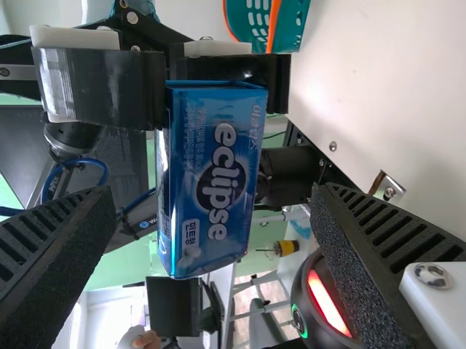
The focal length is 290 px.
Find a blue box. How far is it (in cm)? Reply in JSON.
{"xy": [209, 142], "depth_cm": 9.8}
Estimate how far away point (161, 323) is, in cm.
136.5
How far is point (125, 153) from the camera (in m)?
0.765
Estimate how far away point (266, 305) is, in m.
1.452
